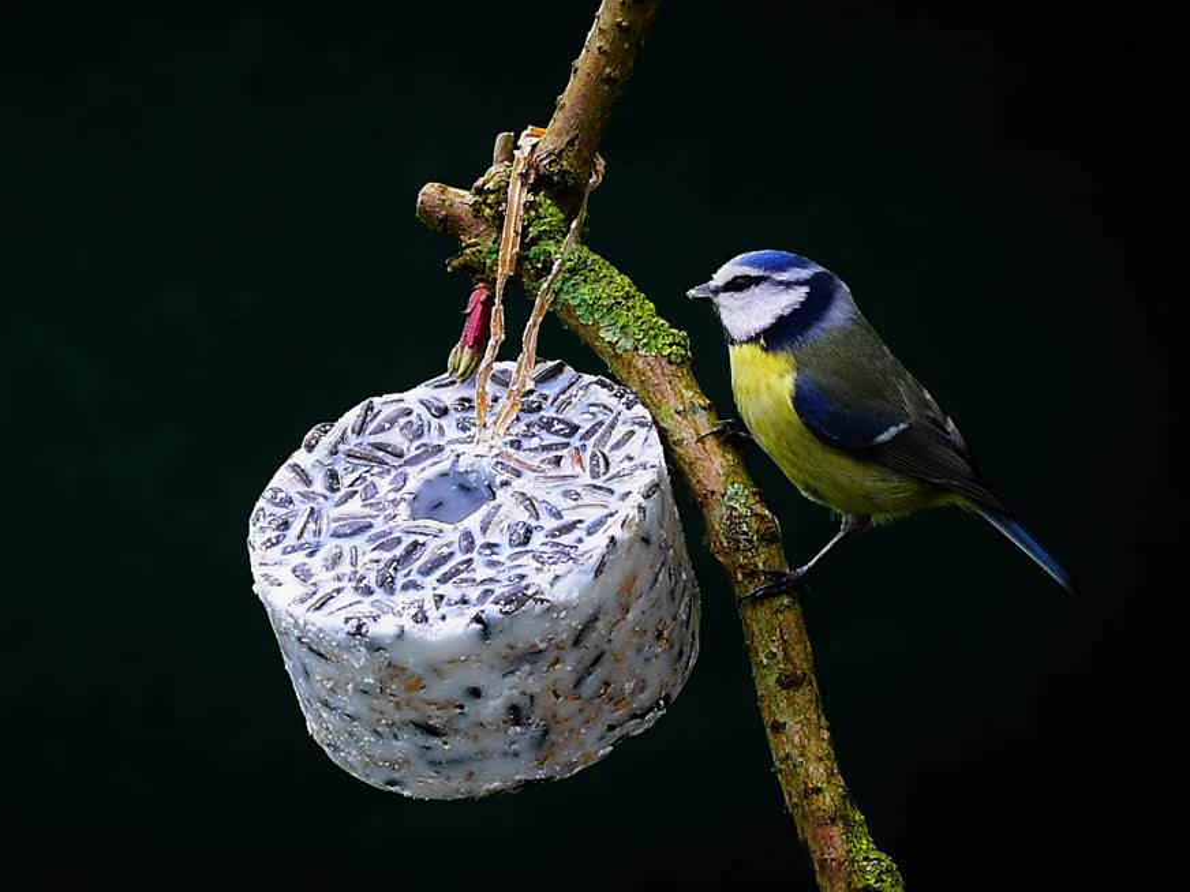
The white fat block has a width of 0.08 m.
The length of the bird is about 0.11 m.
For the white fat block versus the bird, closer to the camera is the white fat block.
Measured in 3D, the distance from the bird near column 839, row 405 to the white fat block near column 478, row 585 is 0.12 m.
